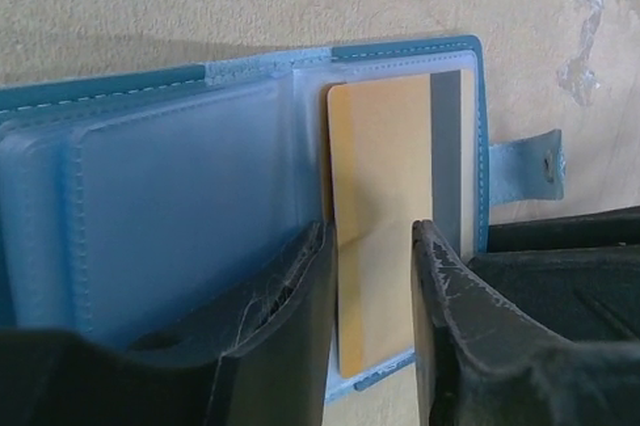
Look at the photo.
Check: the wallet lies to the left of the end effector? Write 1 for yes and 0 for no.
Answer: 1
